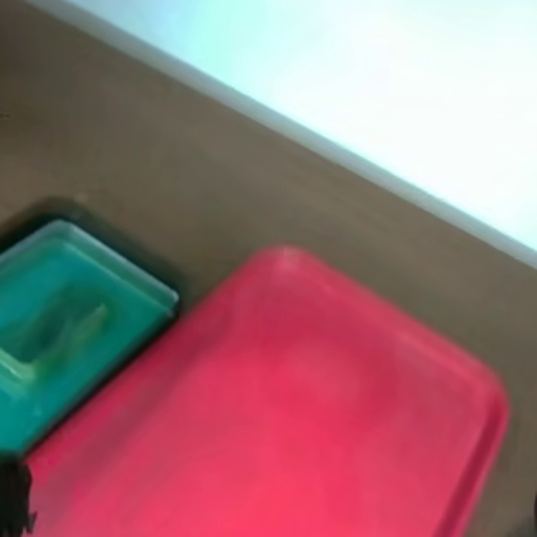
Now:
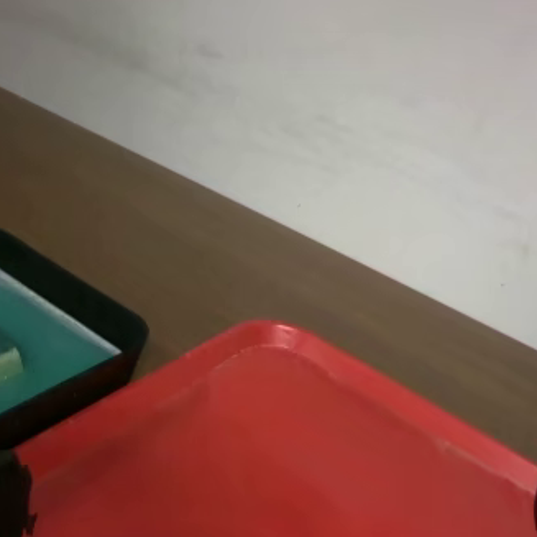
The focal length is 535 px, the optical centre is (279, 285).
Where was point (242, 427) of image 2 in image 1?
[259, 342]
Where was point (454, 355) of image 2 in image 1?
[431, 256]
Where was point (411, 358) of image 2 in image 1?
[393, 264]
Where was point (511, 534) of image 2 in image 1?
[436, 406]
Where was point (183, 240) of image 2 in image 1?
[209, 162]
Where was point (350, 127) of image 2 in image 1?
[352, 40]
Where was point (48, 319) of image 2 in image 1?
[118, 267]
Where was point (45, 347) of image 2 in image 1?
[121, 293]
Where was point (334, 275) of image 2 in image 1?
[338, 181]
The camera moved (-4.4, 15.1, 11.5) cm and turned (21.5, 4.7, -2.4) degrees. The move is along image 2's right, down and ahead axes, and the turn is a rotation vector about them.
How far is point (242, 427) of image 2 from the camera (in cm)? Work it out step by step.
In image 1: (259, 342)
Lens distortion: small
With the camera's turn undone = (259, 342) rotated by (-21.5, -4.7, 2.4) degrees = (202, 564)
Shift in y = 564 - 427 = 137 px
Pixels from centre = 564 - 285 = 279 px
Depth = (focal length * move down - pixels from centre * move ahead) / shift = (535 * 15.1 - 279 * 11.5) / 137 = (8078.5 - 3208.5) / 137 = 4870 / 137 = 35.5 cm
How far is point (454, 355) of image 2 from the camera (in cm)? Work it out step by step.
In image 1: (431, 256)
Lens distortion: small
With the camera's turn undone = (431, 256) rotated by (-21.5, -4.7, 2.4) degrees = (388, 467)
Shift in y = 467 - 355 = 112 px
Pixels from centre = 467 - 285 = 182 px
Depth = (focal length * move down - pixels from centre * move ahead) / shift = (535 * 15.1 - 182 * 11.5) / 112 = (8078.5 - 2093) / 112 = 5985.5 / 112 = 53.4 cm
